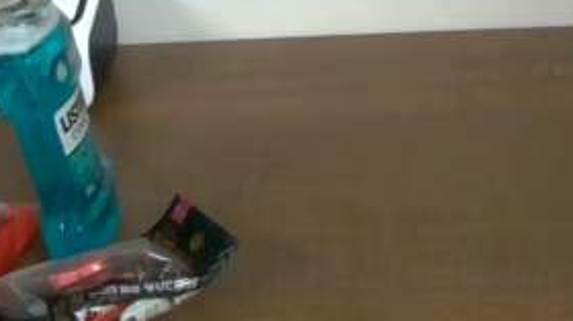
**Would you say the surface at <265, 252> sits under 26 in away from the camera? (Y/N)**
Y

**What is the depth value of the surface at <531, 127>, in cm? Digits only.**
45.6

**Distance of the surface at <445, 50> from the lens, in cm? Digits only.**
57.4

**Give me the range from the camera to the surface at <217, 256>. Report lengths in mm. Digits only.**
342

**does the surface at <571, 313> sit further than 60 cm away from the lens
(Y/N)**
N

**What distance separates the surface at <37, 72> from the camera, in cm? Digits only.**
30.9

